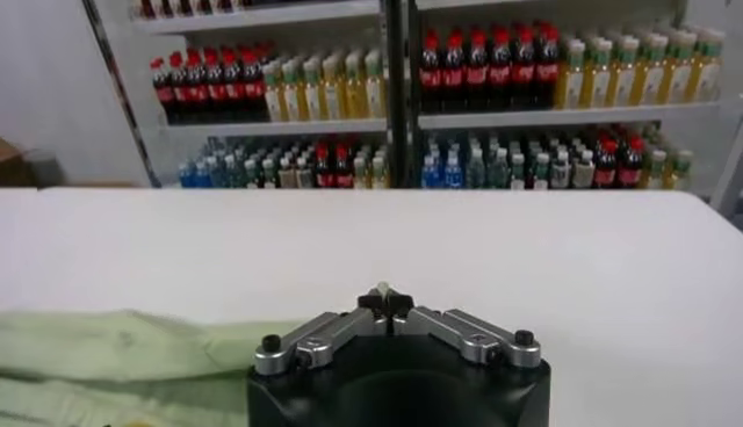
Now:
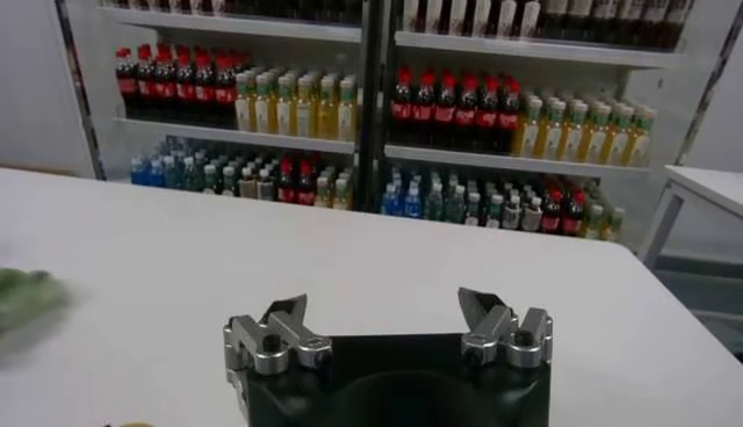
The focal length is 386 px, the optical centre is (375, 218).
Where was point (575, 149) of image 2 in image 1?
[627, 91]
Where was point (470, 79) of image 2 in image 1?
[502, 33]
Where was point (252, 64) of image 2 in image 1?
[277, 54]
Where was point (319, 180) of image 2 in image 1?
[356, 161]
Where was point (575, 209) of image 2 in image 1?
[632, 158]
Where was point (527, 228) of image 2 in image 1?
[579, 184]
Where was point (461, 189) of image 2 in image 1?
[503, 152]
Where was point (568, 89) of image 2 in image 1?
[615, 26]
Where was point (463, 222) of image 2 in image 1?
[508, 186]
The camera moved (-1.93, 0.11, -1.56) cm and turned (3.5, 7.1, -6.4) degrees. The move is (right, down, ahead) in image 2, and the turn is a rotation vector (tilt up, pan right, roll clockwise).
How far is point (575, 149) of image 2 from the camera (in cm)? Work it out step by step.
In image 1: (627, 91)
Lens distortion: small
With the camera's turn undone = (627, 91) rotated by (-3.5, -7.1, 6.4) degrees = (570, 148)
Disparity in x = 570 - 575 = -5 px, too small to triangulate
Depth ≈ 127.3 cm
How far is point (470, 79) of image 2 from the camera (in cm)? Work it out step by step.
In image 1: (502, 33)
Lens distortion: small
With the camera's turn undone = (502, 33) rotated by (-3.5, -7.1, 6.4) degrees = (466, 79)
Disparity in x = 466 - 470 = -4 px, too small to triangulate
Depth ≈ 125.4 cm
